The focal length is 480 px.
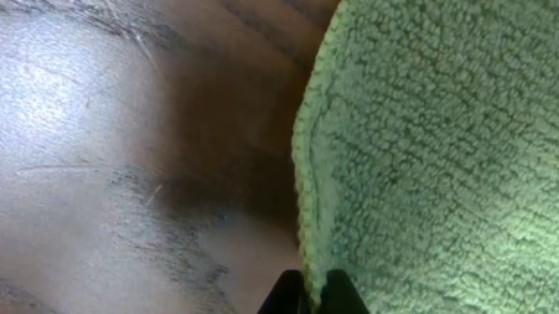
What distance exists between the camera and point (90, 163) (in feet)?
0.315

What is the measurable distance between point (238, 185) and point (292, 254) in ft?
0.071

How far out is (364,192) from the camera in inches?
4.00

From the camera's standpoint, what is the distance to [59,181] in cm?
9.7

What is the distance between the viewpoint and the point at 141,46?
0.288 feet

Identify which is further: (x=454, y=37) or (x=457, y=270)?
(x=457, y=270)

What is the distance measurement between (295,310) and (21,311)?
0.067 meters

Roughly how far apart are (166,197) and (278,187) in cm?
2.3

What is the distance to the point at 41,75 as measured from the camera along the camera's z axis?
8.8cm

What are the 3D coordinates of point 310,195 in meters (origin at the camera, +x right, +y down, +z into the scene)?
(0.006, 0.008, 0.098)

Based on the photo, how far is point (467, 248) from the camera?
11.0 cm

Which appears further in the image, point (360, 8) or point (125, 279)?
point (125, 279)

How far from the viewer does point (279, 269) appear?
11.1 centimetres

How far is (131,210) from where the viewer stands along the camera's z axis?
10.1 cm

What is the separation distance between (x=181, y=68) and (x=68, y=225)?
0.134ft

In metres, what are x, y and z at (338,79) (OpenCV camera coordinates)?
(0.012, -0.015, 0.092)

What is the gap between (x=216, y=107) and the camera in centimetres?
9.4

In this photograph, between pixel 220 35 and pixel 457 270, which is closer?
pixel 220 35

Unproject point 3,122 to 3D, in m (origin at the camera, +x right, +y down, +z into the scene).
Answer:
(-0.051, -0.007, 0.091)

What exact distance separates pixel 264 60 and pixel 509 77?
5.1 centimetres

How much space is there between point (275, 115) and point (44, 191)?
0.157 feet
